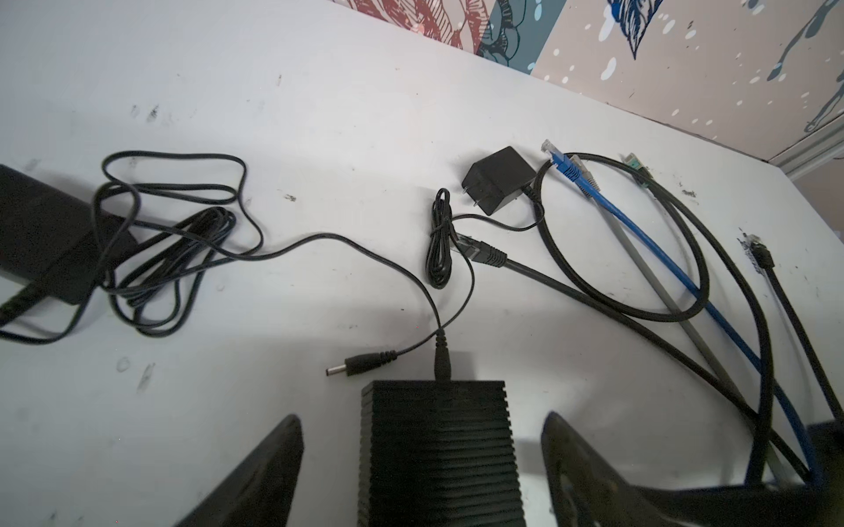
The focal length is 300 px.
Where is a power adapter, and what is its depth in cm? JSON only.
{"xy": [496, 178], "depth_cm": 22.3}
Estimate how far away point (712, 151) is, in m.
0.47
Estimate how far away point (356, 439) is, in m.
0.14
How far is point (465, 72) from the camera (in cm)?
33.7
